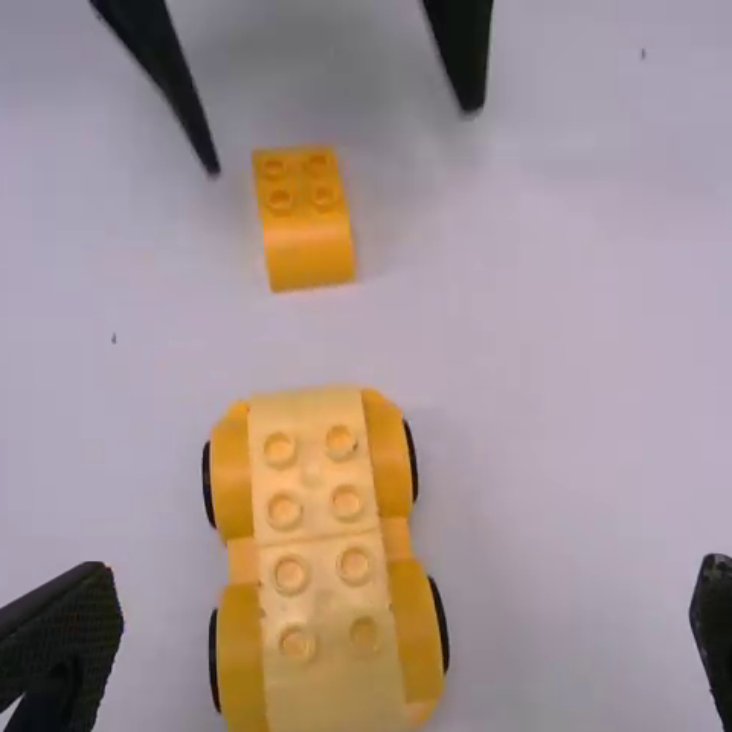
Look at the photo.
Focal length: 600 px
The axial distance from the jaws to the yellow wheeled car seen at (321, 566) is 4.1 centimetres.
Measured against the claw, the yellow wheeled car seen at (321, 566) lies left.
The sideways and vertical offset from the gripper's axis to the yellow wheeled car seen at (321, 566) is 2.0 centimetres to the left and 3.5 centimetres down.
